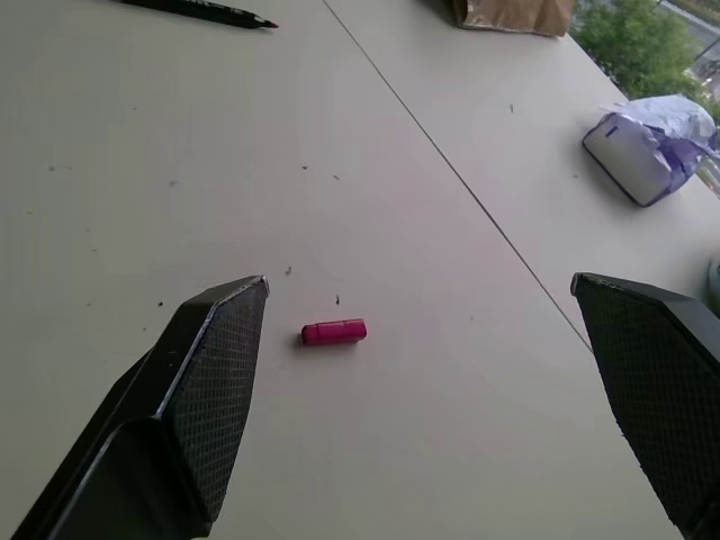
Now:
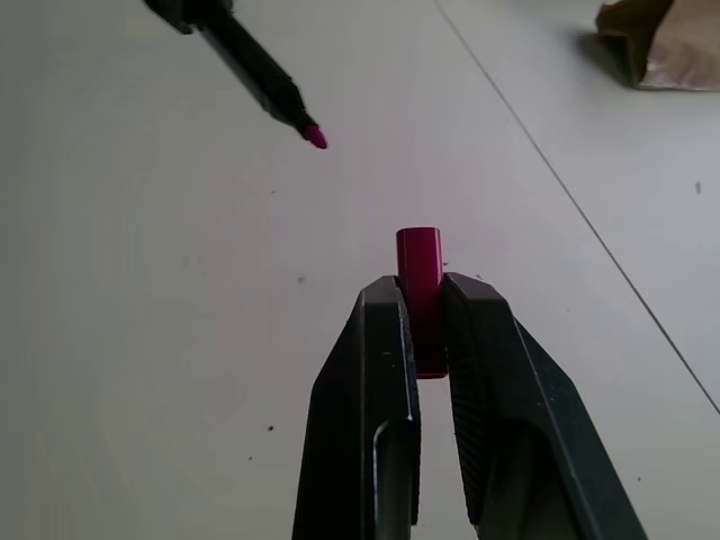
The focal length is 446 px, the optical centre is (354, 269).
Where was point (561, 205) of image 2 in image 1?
[403, 120]
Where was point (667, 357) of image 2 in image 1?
[489, 231]
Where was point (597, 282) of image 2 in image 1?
[434, 179]
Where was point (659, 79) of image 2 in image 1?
[478, 19]
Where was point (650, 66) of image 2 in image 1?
[470, 8]
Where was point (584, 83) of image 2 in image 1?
[418, 22]
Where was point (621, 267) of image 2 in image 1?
[453, 167]
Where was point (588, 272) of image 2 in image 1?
[427, 172]
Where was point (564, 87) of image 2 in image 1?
[401, 24]
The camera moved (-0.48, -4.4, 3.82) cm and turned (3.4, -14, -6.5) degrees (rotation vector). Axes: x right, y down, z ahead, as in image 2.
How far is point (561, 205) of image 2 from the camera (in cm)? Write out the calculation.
In image 1: (403, 120)
Lens distortion: small
With the camera's turn undone = (403, 120) rotated by (-3.4, 14, 6.5) degrees = (533, 154)
Disparity in y = 154 − 205 = -51 px
Pixels from centre = 154 − 269 = -115 px
Depth = (focal length × move down − pixels from centre × move ahead) / disparity = (446 × (-4.4) − (-115) × 3.82) / (-51) = (-1962.4 − (-439.3)) / (-51) = -1523.1 / (-51) = 29.9 cm
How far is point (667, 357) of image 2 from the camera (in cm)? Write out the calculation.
In image 1: (489, 231)
Lens distortion: small
With the camera's turn undone = (489, 231) rotated by (-3.4, 14, 6.5) degrees = (622, 279)
Disparity in y = 279 − 357 = -78 px
Pixels from centre = 279 − 269 = 10 px
Depth = (focal length × move down − pixels from centre × move ahead) / disparity = (446 × (-4.4) − 10 × 3.82) / (-78) = (-1962.4 − 38.2) / (-78) = -2000.6 / (-78) = 25.6 cm
